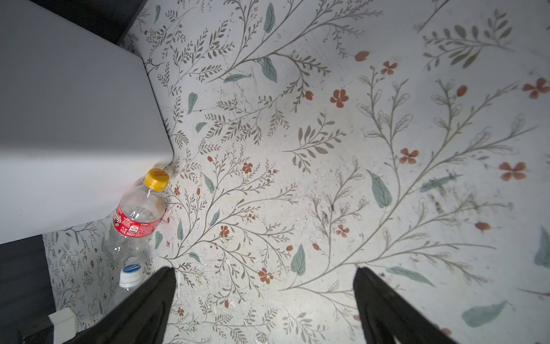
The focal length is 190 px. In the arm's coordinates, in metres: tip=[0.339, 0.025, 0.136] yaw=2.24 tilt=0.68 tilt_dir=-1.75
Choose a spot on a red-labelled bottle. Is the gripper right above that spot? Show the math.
Red-labelled bottle: at (133, 221)
Spot straight below the gripper: (319, 220)
Gap right in the image ≈ -0.246 m
Gap up in the image ≈ -0.014 m
Image right, in the arm's axes = (cos(yaw), sin(yaw)) = (cos(2.24), sin(2.24)) = (-0.620, 0.784)
Image up, in the arm's axes = (-sin(yaw), cos(yaw)) = (-0.784, -0.620)
Move = gap right · image right + gap up · image up = -0.246 · (-0.620, 0.784) + (-0.014) · (-0.784, -0.620) = (0.163, -0.184) m
Target = tip + move = (0.339, 0.025) + (0.163, -0.184) = (0.502, -0.159) m
Length of the move = √(0.163² + (-0.184)²) = 0.246 m
Lined up (within 0.02 m)? 0.246 ≥ 0.02, so no
